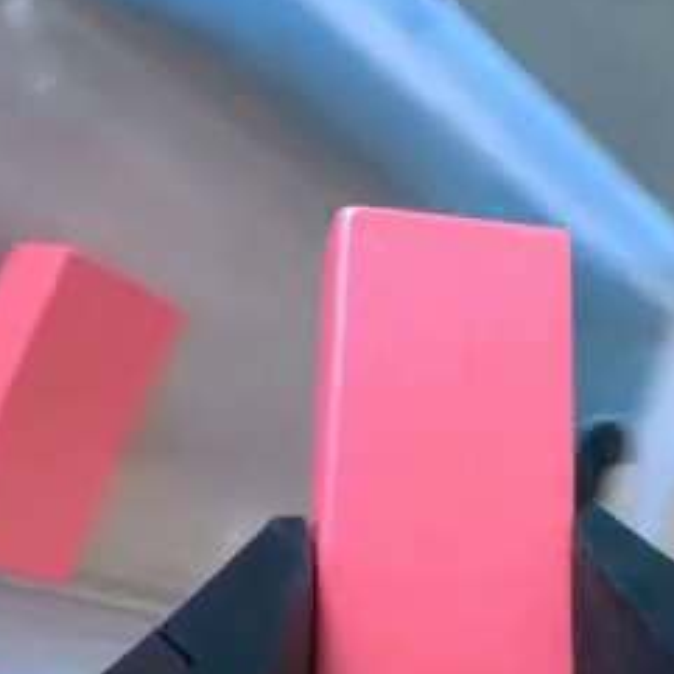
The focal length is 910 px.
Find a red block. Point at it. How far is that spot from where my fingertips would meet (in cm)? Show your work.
Where the fingertips would meet: at (430, 554), depth ≈ 10.9 cm
Red block: at (446, 345), depth ≈ 10.5 cm
Ahead = object depth − fingertip depth = 10.5 − 10.9 = -0.4 cm
Right of the fingertips ≈ 0.1 cm
Down from the fingertips ≈ -2.5 cm
Distance = √(ahead² + right² + down²) = √((-0.4)² + 0.1² + (-2.5)²) = 2.5 cm
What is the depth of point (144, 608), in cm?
23.4
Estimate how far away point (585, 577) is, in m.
0.09
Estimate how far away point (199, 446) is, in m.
0.24
